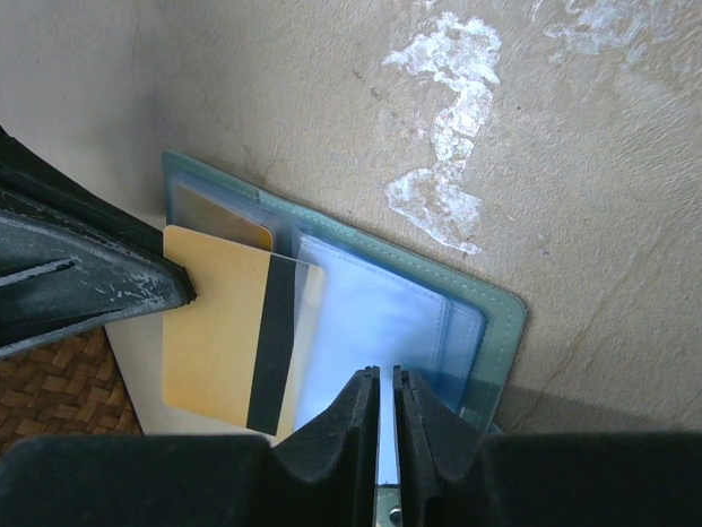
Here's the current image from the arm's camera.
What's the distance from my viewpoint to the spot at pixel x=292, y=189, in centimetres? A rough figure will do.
About 17 centimetres.
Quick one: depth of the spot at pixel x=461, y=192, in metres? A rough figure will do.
About 0.13 metres.
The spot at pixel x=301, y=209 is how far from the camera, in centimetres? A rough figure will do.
About 17 centimetres.
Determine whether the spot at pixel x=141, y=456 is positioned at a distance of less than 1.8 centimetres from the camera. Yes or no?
No.
